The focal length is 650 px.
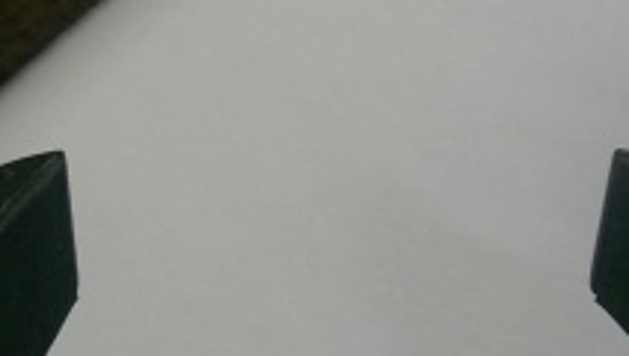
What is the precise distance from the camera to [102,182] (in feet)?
0.952

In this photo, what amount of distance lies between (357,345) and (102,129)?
0.182 meters

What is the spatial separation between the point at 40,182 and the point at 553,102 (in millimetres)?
182

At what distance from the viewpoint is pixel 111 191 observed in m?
0.285

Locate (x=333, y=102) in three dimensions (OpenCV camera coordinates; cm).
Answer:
(0.7, -3.1, 26.2)

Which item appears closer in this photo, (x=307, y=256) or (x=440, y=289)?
(x=440, y=289)

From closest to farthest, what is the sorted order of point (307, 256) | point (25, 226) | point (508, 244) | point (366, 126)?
point (25, 226) → point (508, 244) → point (307, 256) → point (366, 126)

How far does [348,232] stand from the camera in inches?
8.80

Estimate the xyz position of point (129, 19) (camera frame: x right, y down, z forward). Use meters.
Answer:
(-0.109, -0.093, 0.368)

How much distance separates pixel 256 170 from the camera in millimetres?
257

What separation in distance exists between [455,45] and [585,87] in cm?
5.4

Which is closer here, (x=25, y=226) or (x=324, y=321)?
(x=25, y=226)

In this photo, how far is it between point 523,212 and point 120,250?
15.6 centimetres

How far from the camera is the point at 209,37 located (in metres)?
0.325

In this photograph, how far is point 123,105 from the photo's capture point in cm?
31.9

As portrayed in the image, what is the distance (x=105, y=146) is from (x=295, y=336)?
151 millimetres

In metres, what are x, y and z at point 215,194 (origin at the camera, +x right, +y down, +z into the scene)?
(-0.040, 0.006, 0.259)

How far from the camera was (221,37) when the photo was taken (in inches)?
12.63

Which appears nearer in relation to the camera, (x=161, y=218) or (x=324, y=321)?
(x=324, y=321)

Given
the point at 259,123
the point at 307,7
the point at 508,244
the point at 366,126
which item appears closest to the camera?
the point at 508,244

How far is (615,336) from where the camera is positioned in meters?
0.173

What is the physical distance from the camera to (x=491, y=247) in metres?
0.200

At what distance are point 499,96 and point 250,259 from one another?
0.347 ft
